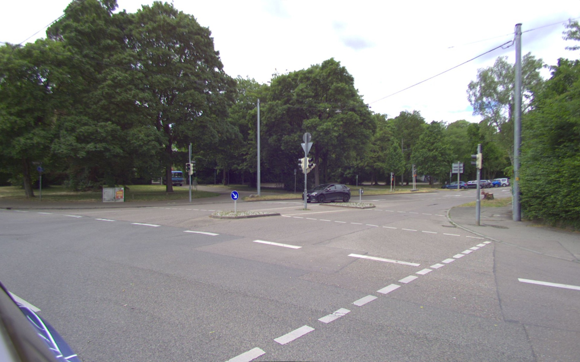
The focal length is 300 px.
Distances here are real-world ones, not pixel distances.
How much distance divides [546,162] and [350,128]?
19654mm

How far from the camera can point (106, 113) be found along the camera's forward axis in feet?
70.9

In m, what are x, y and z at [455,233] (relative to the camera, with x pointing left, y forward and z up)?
(-5.80, 10.31, -1.78)

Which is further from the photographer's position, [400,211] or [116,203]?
[116,203]

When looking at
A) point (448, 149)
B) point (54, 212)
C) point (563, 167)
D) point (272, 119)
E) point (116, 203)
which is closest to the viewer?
point (563, 167)

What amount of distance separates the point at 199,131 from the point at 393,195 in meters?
22.4

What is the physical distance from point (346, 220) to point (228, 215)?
5060mm

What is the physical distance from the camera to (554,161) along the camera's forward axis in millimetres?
11262

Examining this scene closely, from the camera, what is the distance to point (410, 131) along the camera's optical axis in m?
60.4

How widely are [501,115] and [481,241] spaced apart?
81.4 feet

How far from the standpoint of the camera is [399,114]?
61113 millimetres

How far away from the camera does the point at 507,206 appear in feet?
68.3

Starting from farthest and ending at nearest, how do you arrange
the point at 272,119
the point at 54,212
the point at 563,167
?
the point at 272,119
the point at 54,212
the point at 563,167

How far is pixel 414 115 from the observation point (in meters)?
60.6

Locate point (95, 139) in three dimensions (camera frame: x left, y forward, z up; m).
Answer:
(13.17, 20.93, 2.72)

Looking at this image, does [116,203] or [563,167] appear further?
[116,203]

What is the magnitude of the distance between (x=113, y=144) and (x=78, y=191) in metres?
15.2

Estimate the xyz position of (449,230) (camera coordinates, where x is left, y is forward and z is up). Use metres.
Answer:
(-5.91, 10.84, -1.79)

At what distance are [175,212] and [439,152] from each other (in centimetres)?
4655

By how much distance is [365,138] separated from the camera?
2952 centimetres

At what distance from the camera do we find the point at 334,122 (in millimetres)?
27777

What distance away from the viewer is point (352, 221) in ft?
41.7

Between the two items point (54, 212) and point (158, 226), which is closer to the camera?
point (158, 226)
